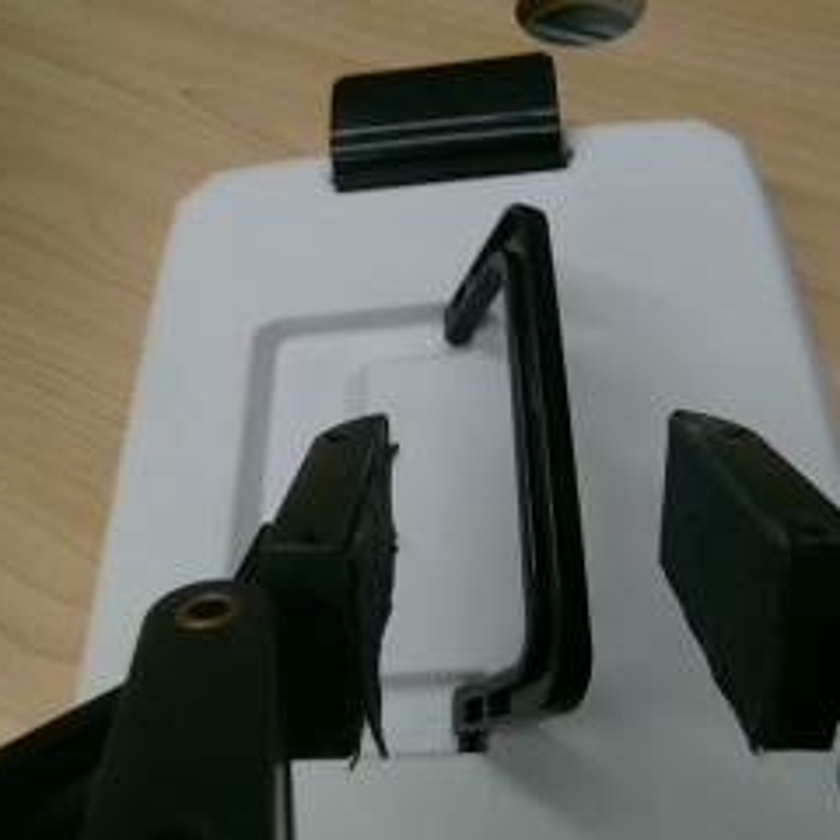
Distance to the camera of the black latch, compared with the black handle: farther.
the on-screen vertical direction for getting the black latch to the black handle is down
